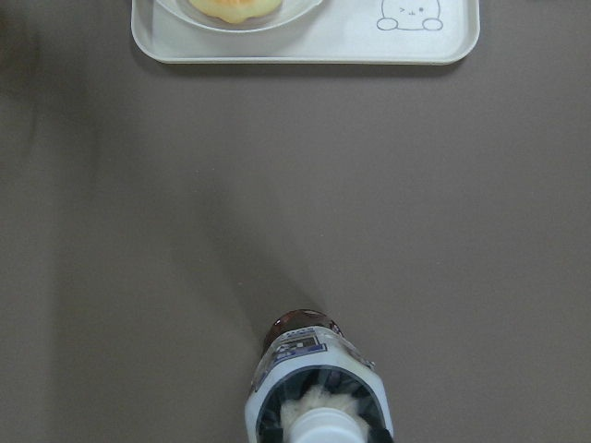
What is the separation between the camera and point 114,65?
37.9cm

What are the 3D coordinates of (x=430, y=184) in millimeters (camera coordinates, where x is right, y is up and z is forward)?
(117, 35, 373)

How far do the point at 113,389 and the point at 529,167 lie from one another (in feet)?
1.321

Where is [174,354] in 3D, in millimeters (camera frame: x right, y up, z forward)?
(-101, -109, 359)

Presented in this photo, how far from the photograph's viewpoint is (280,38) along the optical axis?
379 mm

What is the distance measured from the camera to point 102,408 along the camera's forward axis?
0.355 m

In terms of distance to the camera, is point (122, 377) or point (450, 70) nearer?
point (122, 377)

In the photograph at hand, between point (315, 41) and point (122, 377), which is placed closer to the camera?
point (122, 377)

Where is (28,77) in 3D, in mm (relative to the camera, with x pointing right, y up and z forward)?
(-236, 129, 377)

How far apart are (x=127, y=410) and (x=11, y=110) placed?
0.278 metres

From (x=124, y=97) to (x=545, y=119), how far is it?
0.371 metres

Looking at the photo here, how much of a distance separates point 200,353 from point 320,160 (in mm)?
193

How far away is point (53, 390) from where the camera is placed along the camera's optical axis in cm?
35.5

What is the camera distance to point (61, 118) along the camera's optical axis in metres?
0.374

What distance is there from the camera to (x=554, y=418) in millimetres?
358

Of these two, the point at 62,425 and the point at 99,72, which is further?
the point at 99,72

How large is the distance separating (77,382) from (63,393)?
0.047ft

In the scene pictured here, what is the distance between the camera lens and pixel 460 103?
1.242 feet

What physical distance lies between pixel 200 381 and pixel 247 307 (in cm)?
7.2

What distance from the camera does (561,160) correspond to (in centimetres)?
37.6

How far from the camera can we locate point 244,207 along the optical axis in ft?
1.213
